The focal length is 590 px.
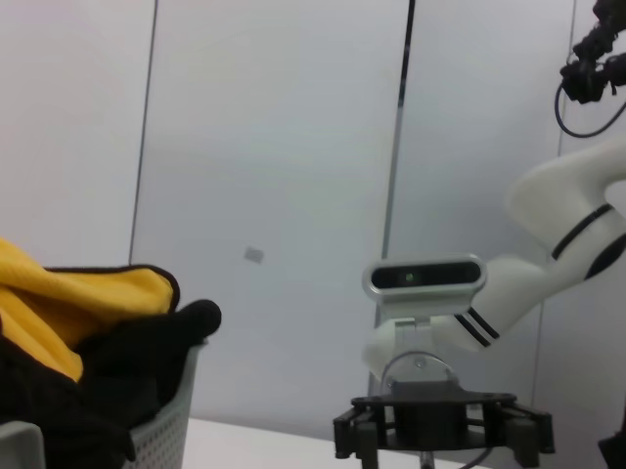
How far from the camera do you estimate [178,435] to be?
46.7 cm

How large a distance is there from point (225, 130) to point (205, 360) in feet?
1.156

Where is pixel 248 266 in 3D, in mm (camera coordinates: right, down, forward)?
(-88, 45, 909)

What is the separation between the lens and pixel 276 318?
0.908 metres

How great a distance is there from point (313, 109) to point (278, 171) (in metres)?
0.109

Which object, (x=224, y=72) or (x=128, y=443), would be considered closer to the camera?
(x=128, y=443)

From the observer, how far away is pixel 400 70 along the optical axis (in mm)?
913

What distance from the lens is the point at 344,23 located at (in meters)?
0.914

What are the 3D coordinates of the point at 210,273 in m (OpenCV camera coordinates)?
(-0.146, 0.055, 0.910)

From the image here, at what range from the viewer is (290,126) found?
912 mm

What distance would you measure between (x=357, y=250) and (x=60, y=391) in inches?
24.83

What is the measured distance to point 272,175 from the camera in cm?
91.2

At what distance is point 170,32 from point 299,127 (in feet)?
0.796

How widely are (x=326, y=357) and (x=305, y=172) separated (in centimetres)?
28.4

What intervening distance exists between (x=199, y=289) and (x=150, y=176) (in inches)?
7.44

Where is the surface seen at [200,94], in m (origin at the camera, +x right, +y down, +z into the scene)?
(-0.162, -0.219, 0.913)

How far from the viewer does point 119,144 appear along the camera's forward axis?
0.866 m

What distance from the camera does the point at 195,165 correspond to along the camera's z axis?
91.2cm

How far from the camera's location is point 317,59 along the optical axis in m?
0.913

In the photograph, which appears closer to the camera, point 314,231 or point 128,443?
point 128,443

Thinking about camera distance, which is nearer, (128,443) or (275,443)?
(128,443)
